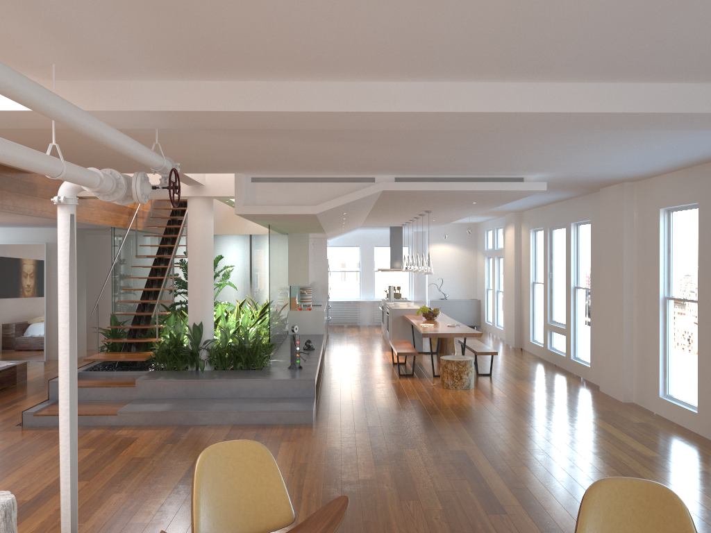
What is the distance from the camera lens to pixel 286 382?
23.7 feet

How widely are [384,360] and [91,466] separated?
6165mm

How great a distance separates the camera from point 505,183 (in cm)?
675

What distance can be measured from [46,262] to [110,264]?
4.95 ft

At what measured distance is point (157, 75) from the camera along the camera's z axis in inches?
135

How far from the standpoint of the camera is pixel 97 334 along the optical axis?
8.19 meters

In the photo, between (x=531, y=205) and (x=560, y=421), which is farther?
(x=531, y=205)

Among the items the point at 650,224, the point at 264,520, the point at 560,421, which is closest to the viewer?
the point at 264,520

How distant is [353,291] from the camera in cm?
1677

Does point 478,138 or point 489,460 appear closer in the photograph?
point 478,138

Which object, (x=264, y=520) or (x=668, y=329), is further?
(x=668, y=329)

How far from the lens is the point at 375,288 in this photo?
55.0ft

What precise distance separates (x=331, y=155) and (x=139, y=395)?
379 centimetres

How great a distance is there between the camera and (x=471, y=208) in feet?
30.0

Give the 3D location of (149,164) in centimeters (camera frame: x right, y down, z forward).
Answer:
(-131, -65, 390)

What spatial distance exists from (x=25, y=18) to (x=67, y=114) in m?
0.43

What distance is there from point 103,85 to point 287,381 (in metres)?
4.44

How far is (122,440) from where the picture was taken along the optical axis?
6044mm

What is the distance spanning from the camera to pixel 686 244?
662 centimetres

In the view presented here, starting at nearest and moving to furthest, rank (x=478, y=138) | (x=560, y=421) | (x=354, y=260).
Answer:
(x=478, y=138) < (x=560, y=421) < (x=354, y=260)

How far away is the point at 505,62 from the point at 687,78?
114 centimetres

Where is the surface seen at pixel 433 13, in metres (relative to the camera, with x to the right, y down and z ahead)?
(0.33, -1.06, 2.58)

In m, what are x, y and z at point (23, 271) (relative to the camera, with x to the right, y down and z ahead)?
(-5.84, 0.08, 10.82)
